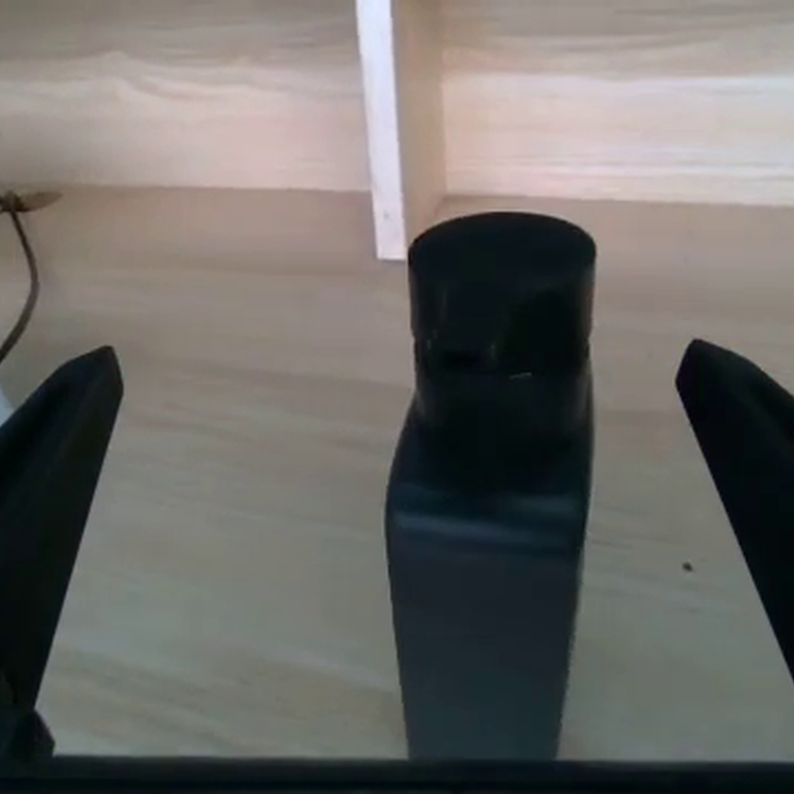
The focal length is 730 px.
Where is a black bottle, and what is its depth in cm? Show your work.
Location: (490, 477)
Endpoints: (390, 479), (588, 494)
Size in the image = sqrt((588 - 390)**2 + (494 - 479)**2) = 199 px
Physical size ~ 3.5 cm
Depth = focal length * physical size / size in the image = 730 * 3.5 / 199 = 12.8 cm
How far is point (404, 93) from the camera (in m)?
0.360
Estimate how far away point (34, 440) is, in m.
0.096
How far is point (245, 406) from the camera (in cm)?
33.1
